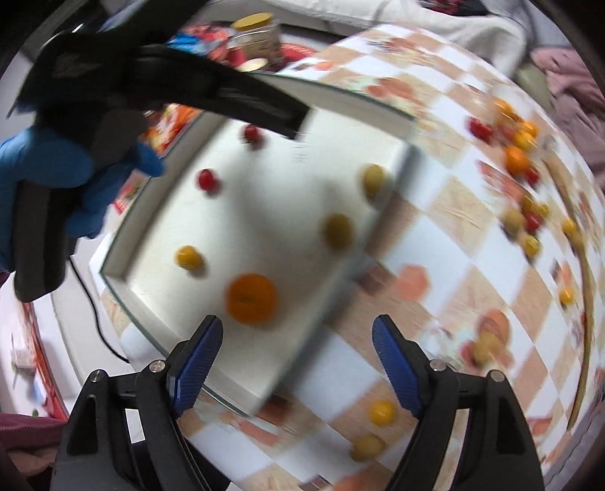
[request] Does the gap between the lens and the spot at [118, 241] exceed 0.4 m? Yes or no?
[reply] no
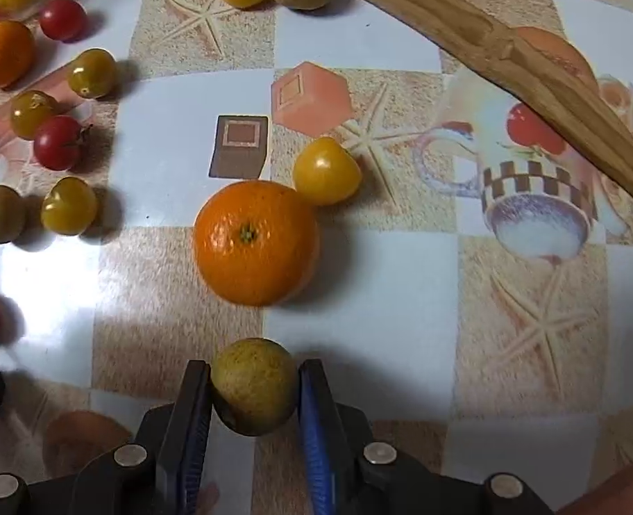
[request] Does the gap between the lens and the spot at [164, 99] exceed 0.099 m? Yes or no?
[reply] yes
